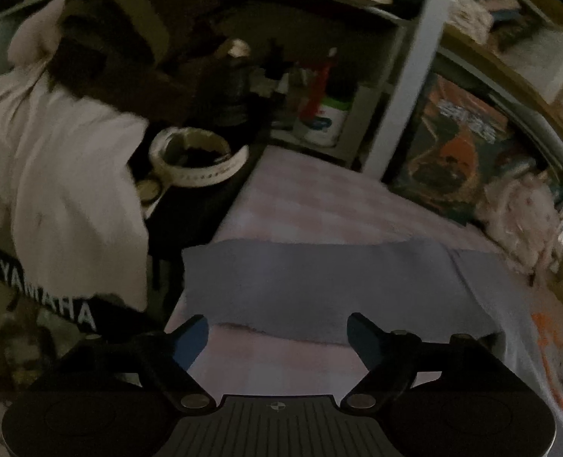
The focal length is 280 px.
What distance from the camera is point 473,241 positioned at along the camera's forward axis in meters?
0.428

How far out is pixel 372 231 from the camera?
13.12 inches

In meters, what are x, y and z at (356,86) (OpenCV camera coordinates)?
(0.143, -0.277, 0.486)

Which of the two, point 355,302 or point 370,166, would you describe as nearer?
point 355,302

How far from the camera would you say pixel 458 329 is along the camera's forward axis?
22.3 centimetres

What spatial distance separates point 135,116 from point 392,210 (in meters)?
0.362

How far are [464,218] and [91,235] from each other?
554mm

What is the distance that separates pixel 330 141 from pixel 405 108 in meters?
0.160

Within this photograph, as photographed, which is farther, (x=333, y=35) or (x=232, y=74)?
(x=333, y=35)

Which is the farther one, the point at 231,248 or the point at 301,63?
the point at 301,63

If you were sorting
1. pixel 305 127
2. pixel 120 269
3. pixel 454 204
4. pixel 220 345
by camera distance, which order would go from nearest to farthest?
pixel 220 345 < pixel 120 269 < pixel 454 204 < pixel 305 127

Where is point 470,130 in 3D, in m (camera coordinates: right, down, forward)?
(0.328, -0.178, 0.395)

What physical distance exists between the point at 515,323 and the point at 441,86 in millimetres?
385

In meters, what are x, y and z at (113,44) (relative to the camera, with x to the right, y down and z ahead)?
(-0.160, -0.183, 0.196)

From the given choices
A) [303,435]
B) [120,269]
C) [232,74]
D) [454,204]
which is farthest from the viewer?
[454,204]

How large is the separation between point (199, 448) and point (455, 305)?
11.69 inches

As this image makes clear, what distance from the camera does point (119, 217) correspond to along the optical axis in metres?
0.206

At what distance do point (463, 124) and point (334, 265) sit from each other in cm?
37.2

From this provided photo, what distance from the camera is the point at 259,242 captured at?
25.2cm

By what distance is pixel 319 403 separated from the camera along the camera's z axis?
56 millimetres

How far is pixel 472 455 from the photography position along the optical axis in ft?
0.103

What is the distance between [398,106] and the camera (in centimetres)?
41.4

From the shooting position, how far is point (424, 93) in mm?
395
